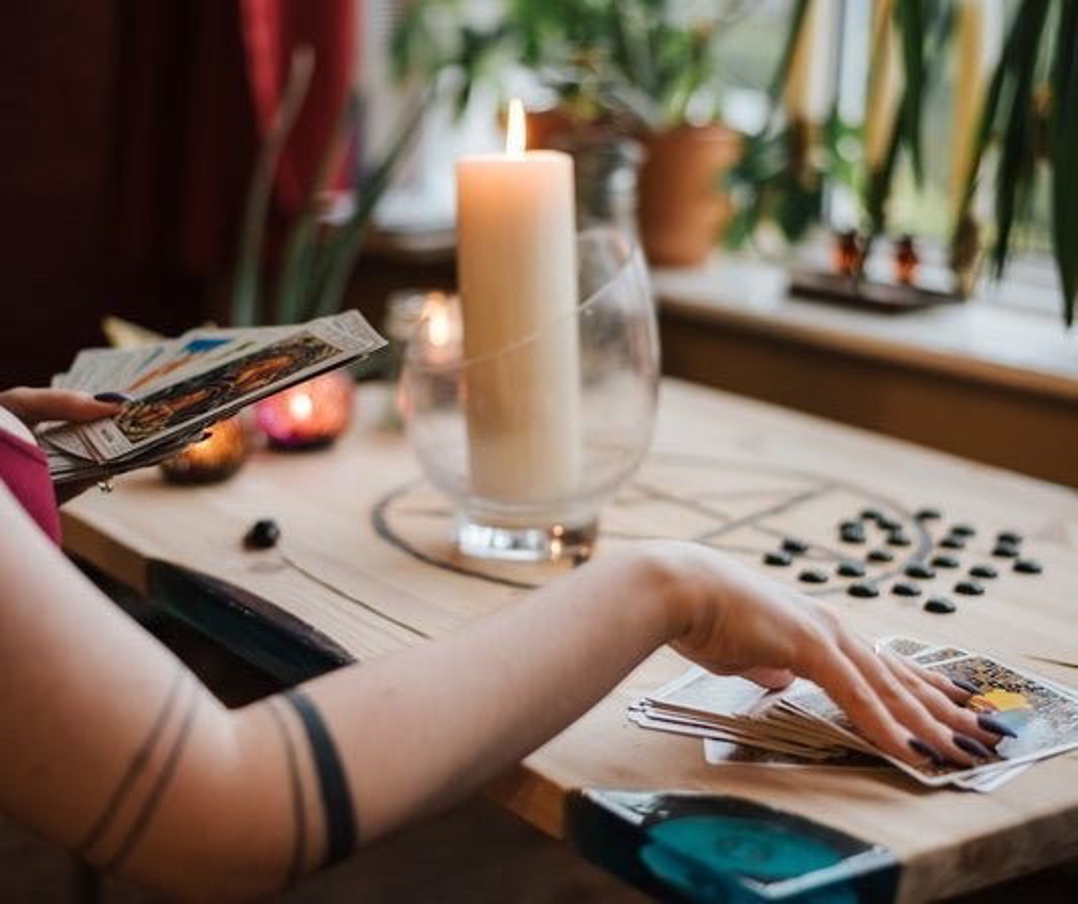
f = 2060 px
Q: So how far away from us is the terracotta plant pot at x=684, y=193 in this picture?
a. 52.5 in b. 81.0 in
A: b. 81.0 in
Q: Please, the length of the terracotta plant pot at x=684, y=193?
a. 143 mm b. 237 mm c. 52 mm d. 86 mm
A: a. 143 mm
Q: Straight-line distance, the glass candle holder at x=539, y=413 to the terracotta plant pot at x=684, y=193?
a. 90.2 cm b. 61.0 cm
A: a. 90.2 cm
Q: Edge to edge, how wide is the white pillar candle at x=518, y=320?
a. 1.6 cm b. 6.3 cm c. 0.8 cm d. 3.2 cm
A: b. 6.3 cm
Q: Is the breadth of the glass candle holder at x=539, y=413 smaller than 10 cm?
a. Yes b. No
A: b. No
